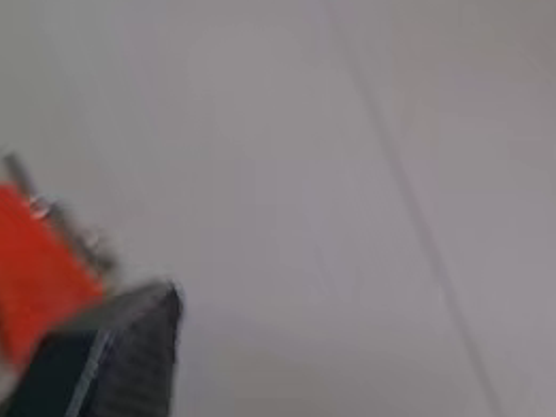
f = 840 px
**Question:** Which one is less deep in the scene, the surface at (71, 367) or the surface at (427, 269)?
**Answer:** The surface at (71, 367), it seems.

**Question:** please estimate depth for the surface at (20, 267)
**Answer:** 214 millimeters, roughly.

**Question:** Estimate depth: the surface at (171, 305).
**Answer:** That's 98 millimeters.

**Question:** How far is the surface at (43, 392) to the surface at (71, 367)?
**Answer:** My estimate is 3 millimeters.

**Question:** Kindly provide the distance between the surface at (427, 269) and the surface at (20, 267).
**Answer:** My estimate is 162 millimeters.

